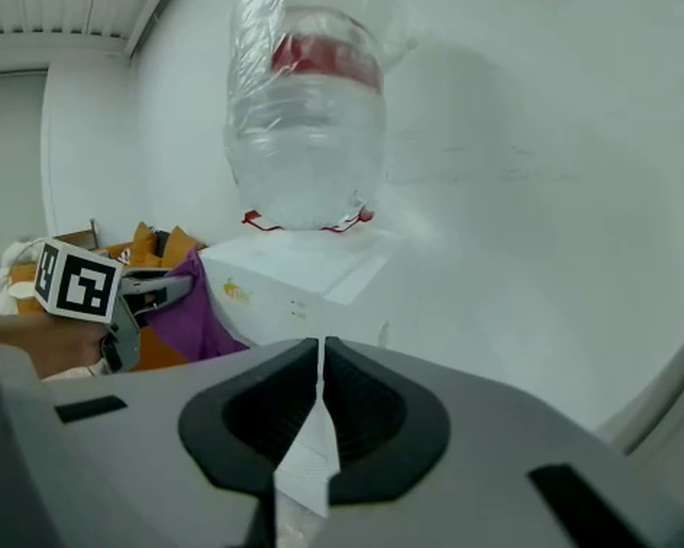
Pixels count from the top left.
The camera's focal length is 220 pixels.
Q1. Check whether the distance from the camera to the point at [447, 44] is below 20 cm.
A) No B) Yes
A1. A

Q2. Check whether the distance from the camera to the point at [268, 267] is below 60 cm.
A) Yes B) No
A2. A

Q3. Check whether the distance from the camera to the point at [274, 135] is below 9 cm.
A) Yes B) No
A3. B

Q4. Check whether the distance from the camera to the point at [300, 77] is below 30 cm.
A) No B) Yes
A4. B

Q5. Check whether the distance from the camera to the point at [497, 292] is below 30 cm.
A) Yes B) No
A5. B

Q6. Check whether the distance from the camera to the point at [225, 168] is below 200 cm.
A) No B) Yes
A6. B

